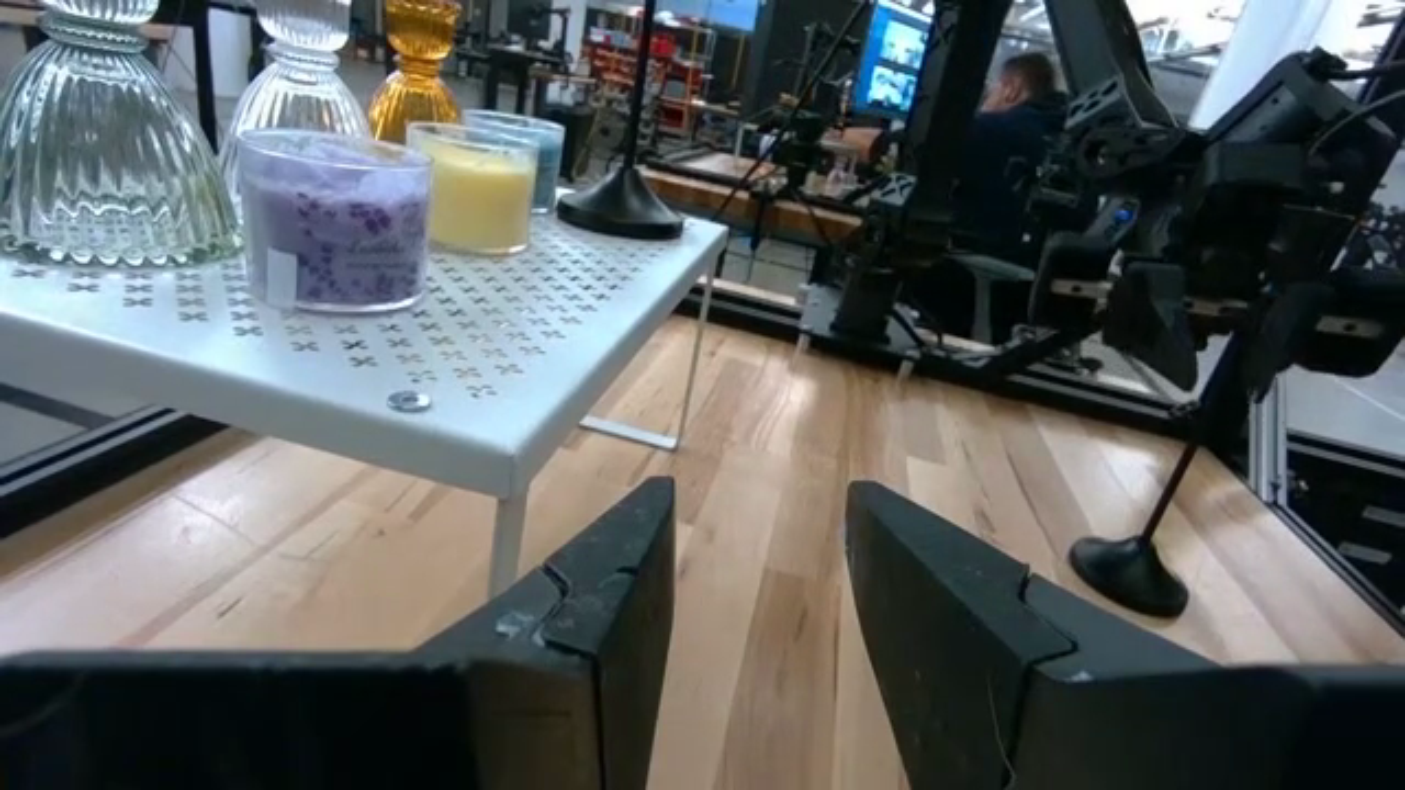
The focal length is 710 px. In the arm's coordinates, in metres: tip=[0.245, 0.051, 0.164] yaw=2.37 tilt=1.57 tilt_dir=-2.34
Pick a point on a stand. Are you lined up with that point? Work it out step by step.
Stand: at (617, 209)
Going straight down, the gripper lands: below the image
Offset right in the image ≈ -0.063 m
Offset up in the image ≈ 0.297 m
Image right, in the arm's axes = (cos(yaw), sin(yaw)) = (cos(2.37), sin(2.37)) = (-0.717, 0.697)
Image up, in the arm's axes = (-sin(yaw), cos(yaw)) = (-0.697, -0.717)
Move = offset right × image right + offset up × image up = -0.063 × (-0.717, 0.697) + 0.297 × (-0.697, -0.717) = (-0.162, -0.257) m
New position = tip + move = (0.245, 0.051) + (-0.162, -0.257) = (0.083, -0.206) m
Length of the move = √((-0.162)² + (-0.257)²) = 0.304 m
Lined up (within 0.02 m)? 0.304 ≥ 0.02, so no
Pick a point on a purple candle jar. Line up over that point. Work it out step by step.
Purple candle jar: at (334, 189)
Going straight down, the gripper lands: below the image
Offset right in the image ≈ -0.126 m
Offset up in the image ≈ 0.116 m
Image right, in the arm's axes = (cos(yaw), sin(yaw)) = (cos(2.37), sin(2.37)) = (-0.717, 0.697)
Image up, in the arm's axes = (-sin(yaw), cos(yaw)) = (-0.697, -0.717)
Move = offset right × image right + offset up × image up = -0.126 × (-0.717, 0.697) + 0.116 × (-0.697, -0.717) = (0.009, -0.171) m
New position = tip + move = (0.245, 0.051) + (0.009, -0.171) = (0.254, -0.120) m
Length of the move = √(0.009² + (-0.171)²) = 0.171 m
Lined up to begin with (within 0.02 m)? 0.171 ≥ 0.02, so no
